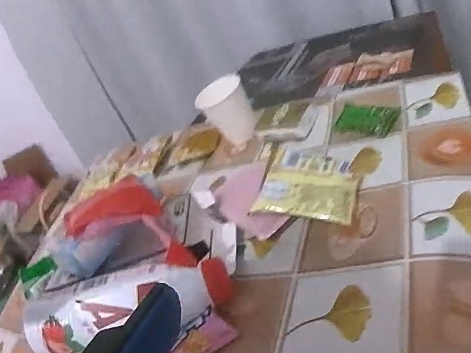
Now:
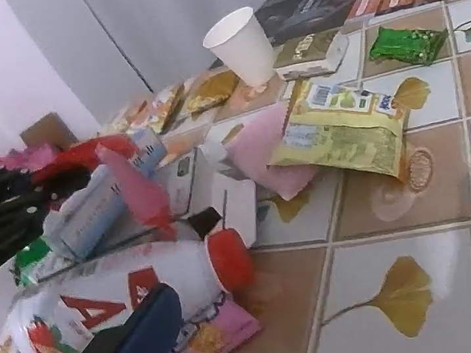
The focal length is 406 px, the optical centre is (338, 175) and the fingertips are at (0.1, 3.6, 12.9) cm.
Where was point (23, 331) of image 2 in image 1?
[38, 329]
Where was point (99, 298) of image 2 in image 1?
[111, 303]
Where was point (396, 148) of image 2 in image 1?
[350, 203]
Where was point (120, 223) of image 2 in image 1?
[123, 248]
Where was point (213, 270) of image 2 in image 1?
[204, 288]
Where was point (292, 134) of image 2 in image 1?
[269, 188]
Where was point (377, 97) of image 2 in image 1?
[338, 163]
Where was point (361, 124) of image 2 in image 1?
[324, 184]
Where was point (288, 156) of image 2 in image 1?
[265, 206]
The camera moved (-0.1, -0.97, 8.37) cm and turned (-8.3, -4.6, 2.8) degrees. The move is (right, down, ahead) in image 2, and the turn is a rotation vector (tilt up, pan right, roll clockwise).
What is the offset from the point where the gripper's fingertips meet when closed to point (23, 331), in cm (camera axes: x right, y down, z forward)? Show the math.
In image 1: (38, 329)
Lens distortion: too large to triangulate
Depth ≈ 20.8 cm
Right of the camera ≈ -22.5 cm
Down from the camera ≈ 11.2 cm
Offset = (right, down, depth) − fingertips = (-22.5, 11.2, 20.8) − (0.1, 3.6, 12.9) = (-22.6, 7.6, 7.9) cm
Between the fingers? no
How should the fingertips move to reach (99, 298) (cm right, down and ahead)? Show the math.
In image 1: (111, 303)
Lens distortion: large, but it mostly cancels out here
Without the rotation = (111, 303) rotated by (8.3, 4.6, -2.8) degrees = (164, 246)
Parallax in x = 164 − 99 = 65 px
Pixels from centre = 164 − 338 = -174 px
Depth = (focal length × move right − pixels from centre × move ahead) / parallax = (406 × (-0.1) − (-174) × 8.37) / 65 = (-40.6 − (-1456.38)) / 65 = 1415.78 / 65 = 21.8 cm
Right of the camera ≈ -15.3 cm
Down from the camera ≈ 7.9 cm
Offset = (right, down, depth) − fingertips = (-15.3, 7.9, 21.8) − (0.1, 3.6, 12.9) = (-15.4, 4.3, 8.9) cm
Between the fingers? no
